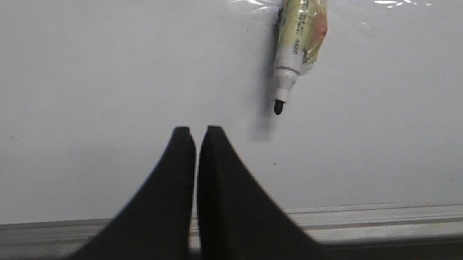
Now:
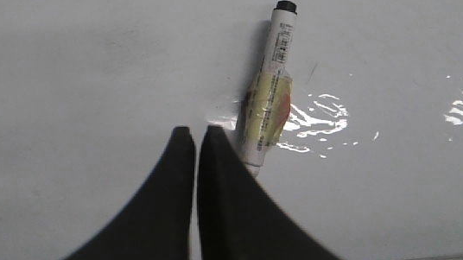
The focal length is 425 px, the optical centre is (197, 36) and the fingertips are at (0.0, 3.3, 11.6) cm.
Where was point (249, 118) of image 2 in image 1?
[283, 25]
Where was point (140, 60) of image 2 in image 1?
out of view
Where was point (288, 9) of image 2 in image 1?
out of view
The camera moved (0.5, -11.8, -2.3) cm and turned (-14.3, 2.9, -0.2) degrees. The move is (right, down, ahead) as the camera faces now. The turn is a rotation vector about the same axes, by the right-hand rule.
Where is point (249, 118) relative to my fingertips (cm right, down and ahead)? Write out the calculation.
Same point in image 1: (283, 25)
Lens distortion: small
With the camera's turn undone = (283, 25) rotated by (14.3, -2.9, 0.2) degrees = (264, -83)
Parallax in y = -83 − 118 = -201 px
Pixels from centre = -83 − 36 = -119 px
Depth = (focal length × move down − pixels from centre × move ahead) / parallax = (425 × (-11.8) − (-119) × (-2.3)) / (-201) = (-5015 − 273.7) / (-201) = -5288.7 / (-201) = 26.3 cm
Right of the camera = (x − centre x) × depth / focal length = (249 − 197) × 26.3 / 425 = 3.2 cm
Down from the camera = (y − centre y) × depth / focal length = (118 − 36) × 26.3 / 425 = 5.1 cm
Offset = (right, down, depth) − fingertips = (3.2, 5.1, 26.3) − (0.0, 3.3, 11.6) = (3.2, 1.8, 14.7) cm
If I closed now, would that point be between the fingertips? no
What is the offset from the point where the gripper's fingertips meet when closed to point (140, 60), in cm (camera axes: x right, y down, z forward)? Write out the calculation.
Same point in image 1: out of view, so can't triangulate
Depth by eye ≈ 28.5 cm
Right of the camera = (x − centre x) × depth / focal length = (140 − 197) × 28.5 / 425 = -3.8 cm
Down from the camera = (y − centre y) × depth / focal length = (60 − 36) × 28.5 / 425 = 1.6 cm
Offset = (right, down, depth) − fingertips = (-3.8, 1.6, 28.5) − (0.0, 3.3, 11.6) = (-3.8, -1.7, 16.9) cm
If I closed now, would that point be between the fingertips? no
